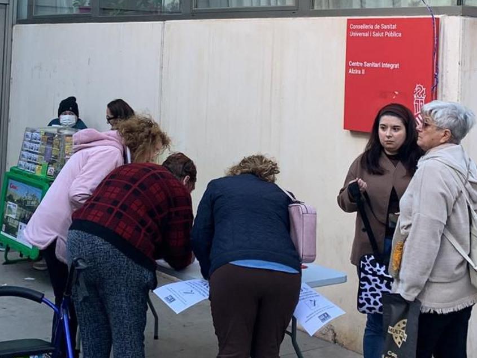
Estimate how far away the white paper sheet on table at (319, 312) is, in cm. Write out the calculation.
Opposite edges: (301, 283), (344, 313)
Real size ≈ 26.1 cm
Apparent size = √((344 − 301)² + (313 − 283)²) = 52 px
Focal length ≈ 980 px
Depth = focal length × real size / apparent size = 980 × 26.1 / 52 = 491.9 cm
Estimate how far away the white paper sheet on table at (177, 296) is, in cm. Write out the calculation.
Opposite edges: (164, 303), (207, 281)
Real size ≈ 23.3 cm
Apparent size = √((207 − 164)² + (303 − 281)²) = 48 px
Depth = focal length × real size / apparent size = 980 × 23.3 / 48 = 475.7 cm
